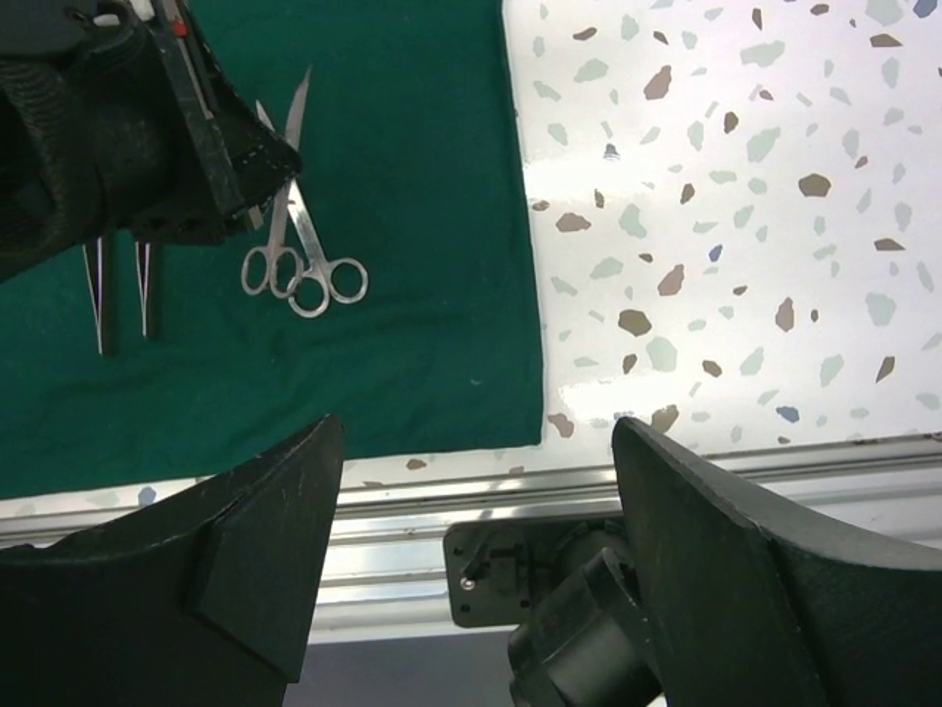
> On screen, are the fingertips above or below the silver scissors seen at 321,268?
below
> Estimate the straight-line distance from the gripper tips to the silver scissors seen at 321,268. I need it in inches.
10.0 inches
